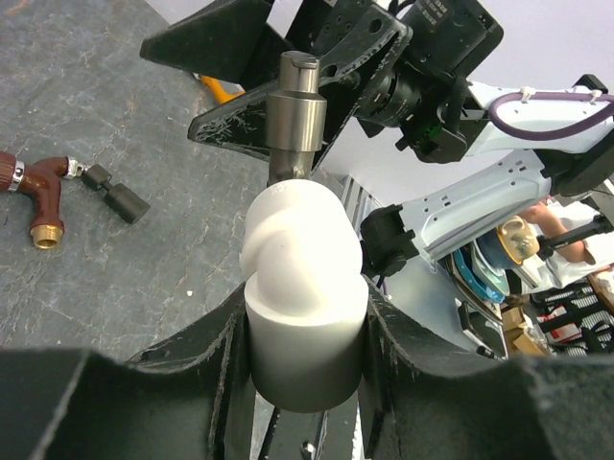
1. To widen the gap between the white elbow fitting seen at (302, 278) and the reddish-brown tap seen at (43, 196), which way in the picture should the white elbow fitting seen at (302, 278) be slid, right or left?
right
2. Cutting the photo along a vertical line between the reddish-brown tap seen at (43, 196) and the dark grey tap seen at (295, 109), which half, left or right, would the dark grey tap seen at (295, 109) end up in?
right
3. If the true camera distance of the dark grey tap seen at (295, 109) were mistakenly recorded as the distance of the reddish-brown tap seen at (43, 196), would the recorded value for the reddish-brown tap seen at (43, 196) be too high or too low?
too low
